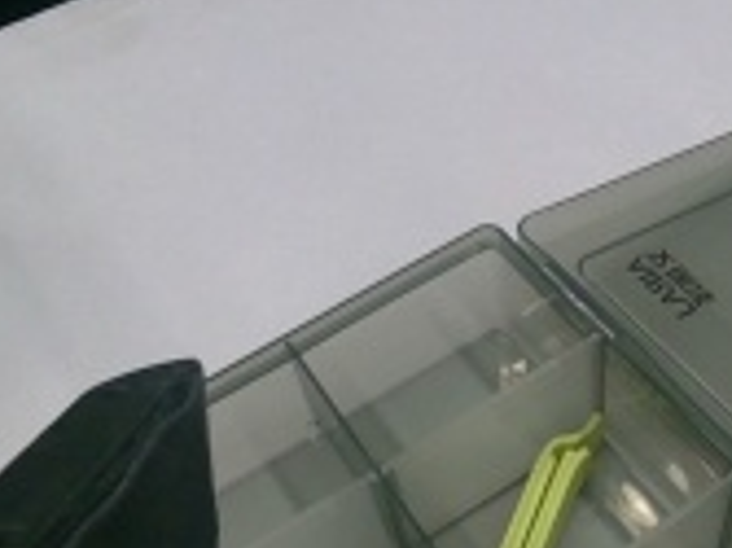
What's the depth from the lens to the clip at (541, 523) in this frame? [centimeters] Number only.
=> 23.4
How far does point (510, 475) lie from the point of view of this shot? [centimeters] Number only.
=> 24.6
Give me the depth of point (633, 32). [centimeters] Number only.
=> 37.4
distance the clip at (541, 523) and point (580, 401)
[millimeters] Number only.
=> 33
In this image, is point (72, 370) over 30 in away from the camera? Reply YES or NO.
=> NO
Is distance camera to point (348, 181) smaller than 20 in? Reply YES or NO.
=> YES
